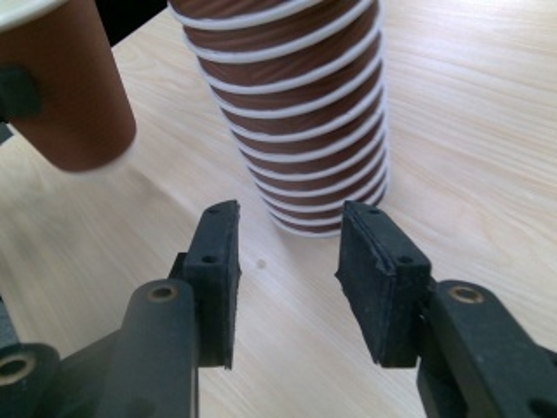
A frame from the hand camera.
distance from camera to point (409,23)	35.0cm
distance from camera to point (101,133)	22.2cm
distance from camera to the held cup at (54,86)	18.6cm
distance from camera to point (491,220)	22.2cm
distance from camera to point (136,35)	49.2cm
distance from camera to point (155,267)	26.1cm
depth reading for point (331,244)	23.7cm
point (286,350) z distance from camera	20.7cm
